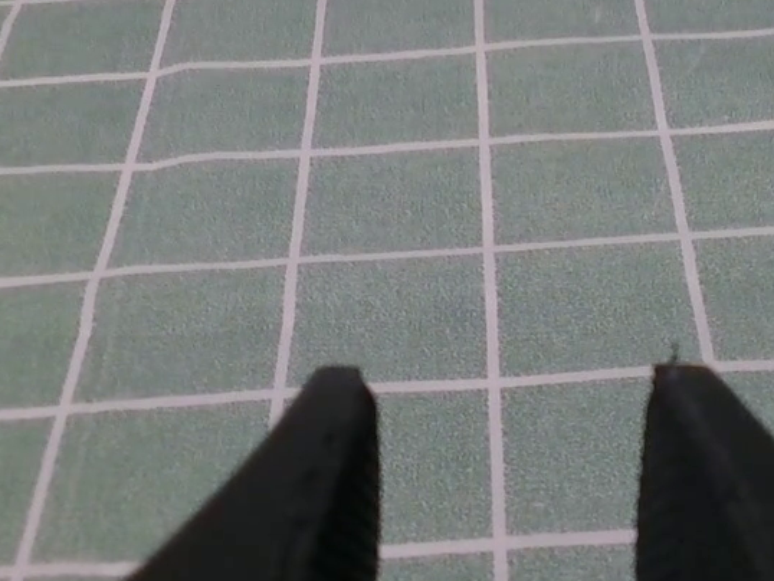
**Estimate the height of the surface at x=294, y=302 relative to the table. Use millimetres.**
Approx. 0 millimeters

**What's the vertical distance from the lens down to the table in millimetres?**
Approx. 234 millimeters

